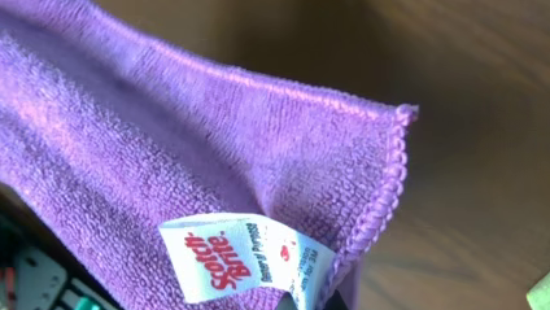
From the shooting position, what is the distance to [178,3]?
19.18 inches

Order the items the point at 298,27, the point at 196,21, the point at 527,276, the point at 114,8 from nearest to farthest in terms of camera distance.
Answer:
the point at 527,276
the point at 298,27
the point at 196,21
the point at 114,8

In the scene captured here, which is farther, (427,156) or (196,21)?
(196,21)

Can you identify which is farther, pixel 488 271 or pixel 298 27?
pixel 298 27

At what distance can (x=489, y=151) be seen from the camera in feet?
1.232

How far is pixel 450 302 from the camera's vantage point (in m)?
0.363

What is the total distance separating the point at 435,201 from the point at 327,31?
20.2 cm

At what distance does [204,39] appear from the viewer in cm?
47.1

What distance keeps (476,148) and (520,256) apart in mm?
103

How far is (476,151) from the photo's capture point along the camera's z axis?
379 mm

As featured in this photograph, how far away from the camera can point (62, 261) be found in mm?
463

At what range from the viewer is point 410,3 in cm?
41.8

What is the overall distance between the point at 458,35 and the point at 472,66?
3.5 centimetres

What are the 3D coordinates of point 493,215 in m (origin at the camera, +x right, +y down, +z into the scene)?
(0.198, 0.055, 0.366)

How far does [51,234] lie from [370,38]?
402 mm

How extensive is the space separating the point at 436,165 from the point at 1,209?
480 millimetres

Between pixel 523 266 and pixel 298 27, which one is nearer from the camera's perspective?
pixel 523 266

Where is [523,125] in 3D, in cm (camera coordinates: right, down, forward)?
(22.9, -2.8, 37.2)

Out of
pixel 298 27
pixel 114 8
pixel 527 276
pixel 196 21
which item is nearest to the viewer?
pixel 527 276

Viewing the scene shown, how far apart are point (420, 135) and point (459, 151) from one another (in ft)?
0.126

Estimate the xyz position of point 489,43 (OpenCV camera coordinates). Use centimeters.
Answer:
(20.6, -10.7, 39.2)

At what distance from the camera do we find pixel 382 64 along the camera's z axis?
41.5 centimetres

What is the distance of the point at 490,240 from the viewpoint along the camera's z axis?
0.363 meters
